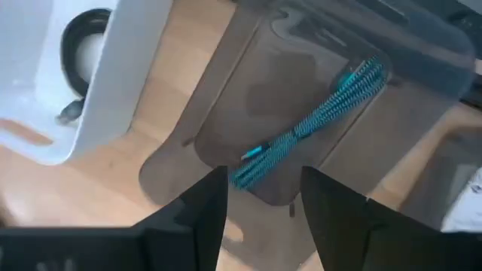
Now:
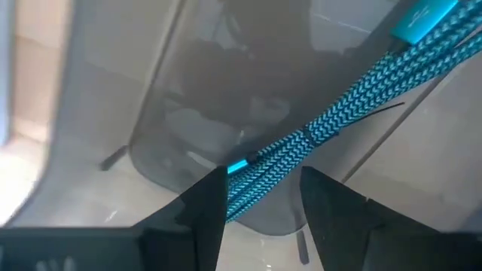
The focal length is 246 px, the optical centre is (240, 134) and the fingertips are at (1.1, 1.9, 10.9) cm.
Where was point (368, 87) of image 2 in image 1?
[326, 104]
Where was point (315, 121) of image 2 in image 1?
[299, 124]
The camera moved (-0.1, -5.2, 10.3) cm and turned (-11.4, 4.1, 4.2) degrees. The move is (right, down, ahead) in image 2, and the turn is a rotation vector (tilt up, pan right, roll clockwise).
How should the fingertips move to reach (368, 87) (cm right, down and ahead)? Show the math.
Match in image 1: (326, 104)
Lens distortion: small
With the camera's turn undone = (326, 104) rotated by (11.4, -4.1, -4.2) degrees = (306, 48)
Parallax in x = 306 - 368 = -62 px
Pixels from centre = 306 - 240 = 66 px
Depth = (focal length * move right - pixels from centre * move ahead) / parallax = (246 * (-0.1) - 66 * 10.3) / (-62) = (-24.6 - 679.8) / (-62) = -704.4 / (-62) = 11.4 cm
Right of the camera = (x - centre x) * depth / focal length = (368 - 240) * 11.4 / 246 = 5.9 cm
Down from the camera = (y - centre y) * depth / focal length = (87 - 134) * 11.4 / 246 = -2.2 cm
Offset = (right, down, depth) - fingertips = (5.9, -2.2, 11.4) - (1.1, 1.9, 10.9) = (4.8, -4.1, 0.5) cm
Is that point where the fingertips would close? no
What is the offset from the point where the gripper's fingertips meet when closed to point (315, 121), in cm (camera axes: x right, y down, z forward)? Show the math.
Match in image 1: (299, 124)
Lens distortion: small
With the camera's turn undone = (299, 124) rotated by (11.4, -4.1, -4.2) degrees = (279, 71)
Parallax in y = 71 - 121 = -50 px
Pixels from centre = 71 - 134 = -63 px
Depth = (focal length * move down - pixels from centre * move ahead) / parallax = (246 * (-5.2) - (-63) * 10.3) / (-50) = (-1279.2 - (-648.9)) / (-50) = -630.3 / (-50) = 12.6 cm
Right of the camera = (x - centre x) * depth / focal length = (315 - 240) * 12.6 / 246 = 3.8 cm
Down from the camera = (y - centre y) * depth / focal length = (121 - 134) * 12.6 / 246 = -0.7 cm
Offset = (right, down, depth) - fingertips = (3.8, -0.7, 12.6) - (1.1, 1.9, 10.9) = (2.7, -2.6, 1.7) cm
Is that point where the fingertips would close? no
